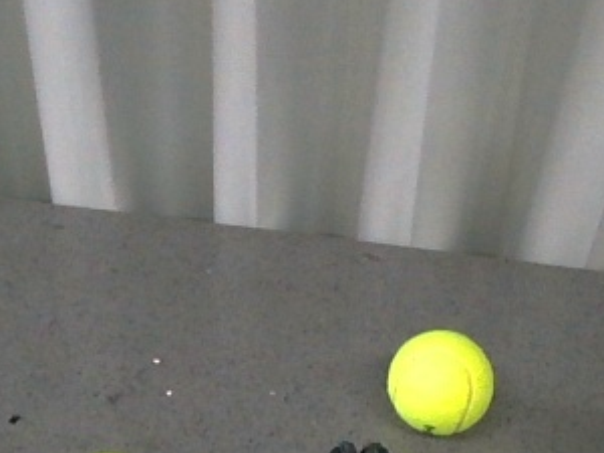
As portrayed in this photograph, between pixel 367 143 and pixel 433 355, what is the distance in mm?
243

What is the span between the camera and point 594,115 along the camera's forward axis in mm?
648

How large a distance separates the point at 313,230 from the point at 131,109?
0.19 metres

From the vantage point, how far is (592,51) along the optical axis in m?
0.63

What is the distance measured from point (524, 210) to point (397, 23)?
0.20 metres

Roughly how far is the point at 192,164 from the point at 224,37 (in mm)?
125

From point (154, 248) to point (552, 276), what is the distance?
0.35 metres

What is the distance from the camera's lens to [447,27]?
2.057 feet

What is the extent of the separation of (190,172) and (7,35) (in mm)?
193

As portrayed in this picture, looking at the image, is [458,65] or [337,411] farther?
[458,65]

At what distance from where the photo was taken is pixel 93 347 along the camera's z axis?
57.3 centimetres

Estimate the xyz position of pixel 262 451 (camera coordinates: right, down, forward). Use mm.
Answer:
(-25, 141, 492)

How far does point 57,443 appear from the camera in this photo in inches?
19.07

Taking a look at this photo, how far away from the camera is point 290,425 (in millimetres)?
515

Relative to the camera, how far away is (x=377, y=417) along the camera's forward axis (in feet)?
1.73

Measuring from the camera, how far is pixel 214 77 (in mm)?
677

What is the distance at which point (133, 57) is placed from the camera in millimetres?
683

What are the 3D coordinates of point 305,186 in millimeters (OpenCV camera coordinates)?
(2, -34, 718)

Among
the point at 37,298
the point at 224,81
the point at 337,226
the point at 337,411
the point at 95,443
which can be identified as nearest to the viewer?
the point at 95,443

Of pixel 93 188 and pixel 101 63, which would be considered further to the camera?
pixel 93 188

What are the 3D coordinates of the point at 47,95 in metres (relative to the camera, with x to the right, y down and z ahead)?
(-0.222, -0.113, 0.707)

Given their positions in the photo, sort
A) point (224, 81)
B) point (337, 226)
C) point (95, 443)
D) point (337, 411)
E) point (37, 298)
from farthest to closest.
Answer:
point (337, 226) → point (224, 81) → point (37, 298) → point (337, 411) → point (95, 443)
